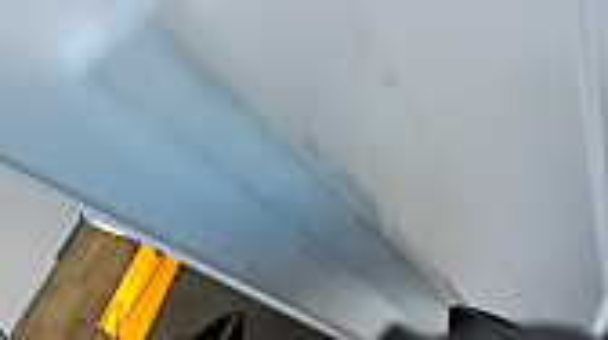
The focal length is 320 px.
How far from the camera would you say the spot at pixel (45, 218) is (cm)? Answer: 188.1 cm.
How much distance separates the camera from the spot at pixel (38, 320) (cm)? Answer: 260.1 cm.
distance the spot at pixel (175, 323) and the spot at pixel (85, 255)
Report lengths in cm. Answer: 173.3 cm.
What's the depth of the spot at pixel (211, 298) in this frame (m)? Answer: 1.611 m.
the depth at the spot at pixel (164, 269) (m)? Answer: 1.966 m.
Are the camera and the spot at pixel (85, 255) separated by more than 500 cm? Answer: No.
